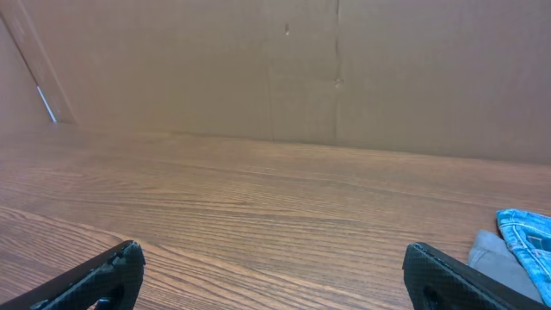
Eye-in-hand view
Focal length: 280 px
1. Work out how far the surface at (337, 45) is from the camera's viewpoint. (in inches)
21.5 in.
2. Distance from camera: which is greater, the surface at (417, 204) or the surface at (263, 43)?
The surface at (263, 43).
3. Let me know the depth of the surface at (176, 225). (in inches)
16.1 in.
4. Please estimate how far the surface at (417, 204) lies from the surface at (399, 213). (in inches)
1.6 in.
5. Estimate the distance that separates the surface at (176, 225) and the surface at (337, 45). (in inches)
17.3 in.
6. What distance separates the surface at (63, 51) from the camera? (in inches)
30.4 in.
